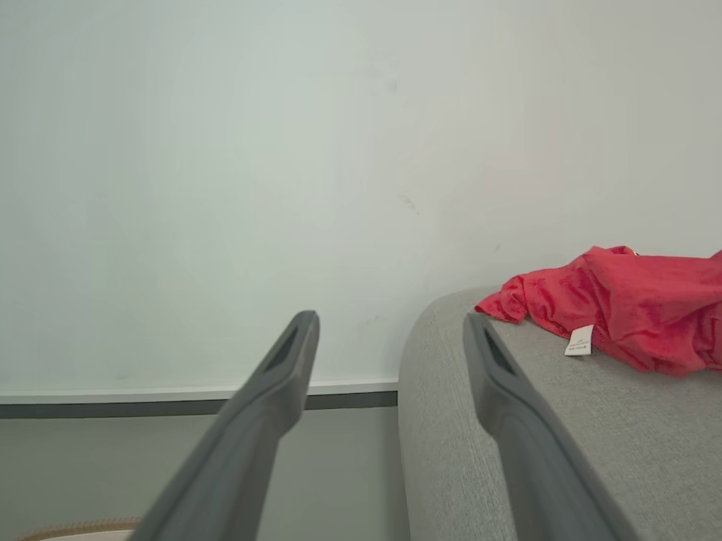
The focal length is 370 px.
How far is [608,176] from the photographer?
0.570 meters

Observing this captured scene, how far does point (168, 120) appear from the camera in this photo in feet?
1.836

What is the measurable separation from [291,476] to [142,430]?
1.104 feet

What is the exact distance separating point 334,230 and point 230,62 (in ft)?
0.879

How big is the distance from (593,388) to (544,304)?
11.5cm

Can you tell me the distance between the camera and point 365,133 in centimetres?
55.9

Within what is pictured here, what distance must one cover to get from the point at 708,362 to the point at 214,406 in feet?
2.600

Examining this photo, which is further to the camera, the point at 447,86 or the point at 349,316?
the point at 349,316

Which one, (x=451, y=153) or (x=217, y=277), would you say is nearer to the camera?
(x=451, y=153)

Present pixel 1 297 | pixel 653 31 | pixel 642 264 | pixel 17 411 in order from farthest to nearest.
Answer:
pixel 17 411
pixel 1 297
pixel 653 31
pixel 642 264

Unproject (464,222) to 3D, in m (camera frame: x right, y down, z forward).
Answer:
(0.173, -0.081, 0.606)

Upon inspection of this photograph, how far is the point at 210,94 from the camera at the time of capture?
545mm

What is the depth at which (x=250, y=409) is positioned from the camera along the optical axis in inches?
2.97

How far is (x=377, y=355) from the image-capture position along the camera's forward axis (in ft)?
2.339

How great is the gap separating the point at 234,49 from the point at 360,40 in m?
0.170

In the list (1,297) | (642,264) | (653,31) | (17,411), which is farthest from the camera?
(17,411)

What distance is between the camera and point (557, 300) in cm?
36.5

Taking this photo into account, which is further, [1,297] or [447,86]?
[1,297]

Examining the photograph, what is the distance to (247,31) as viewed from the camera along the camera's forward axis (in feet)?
1.690

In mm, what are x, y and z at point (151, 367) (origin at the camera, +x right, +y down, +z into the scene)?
(-405, 189, 726)

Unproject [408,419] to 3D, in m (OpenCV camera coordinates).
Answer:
(0.056, 0.179, 0.422)

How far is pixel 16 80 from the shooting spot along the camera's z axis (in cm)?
54.2

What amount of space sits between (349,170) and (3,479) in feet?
2.667
